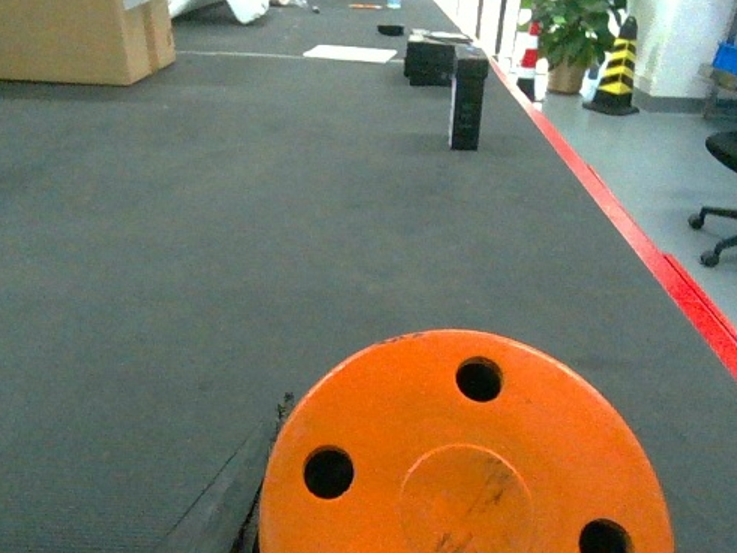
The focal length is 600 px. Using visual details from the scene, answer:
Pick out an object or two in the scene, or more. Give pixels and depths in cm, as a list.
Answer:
- red bench edging (646, 244): 66.3 cm
- orange cap (466, 489): 6.5 cm

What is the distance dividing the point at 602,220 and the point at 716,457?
1.240 ft

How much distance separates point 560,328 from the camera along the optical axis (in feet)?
1.71

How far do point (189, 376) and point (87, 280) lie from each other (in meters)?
0.18

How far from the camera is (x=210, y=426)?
0.40 meters

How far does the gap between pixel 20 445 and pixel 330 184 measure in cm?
49.5

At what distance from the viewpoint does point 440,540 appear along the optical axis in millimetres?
64

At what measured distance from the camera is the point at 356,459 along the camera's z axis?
0.07m

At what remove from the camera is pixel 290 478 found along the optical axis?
66mm

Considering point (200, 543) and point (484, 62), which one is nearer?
point (200, 543)

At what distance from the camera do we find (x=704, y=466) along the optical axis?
389 millimetres

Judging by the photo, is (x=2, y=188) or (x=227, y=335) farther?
(x=2, y=188)

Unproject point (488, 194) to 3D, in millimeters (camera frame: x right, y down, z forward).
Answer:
(152, -104, 772)

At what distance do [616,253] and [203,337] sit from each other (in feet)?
1.43

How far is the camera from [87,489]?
1.146 ft

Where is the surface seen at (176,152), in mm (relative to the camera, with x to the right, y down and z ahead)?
(-274, -177, 856)

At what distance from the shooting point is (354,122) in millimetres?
1014

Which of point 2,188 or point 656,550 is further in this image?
point 2,188
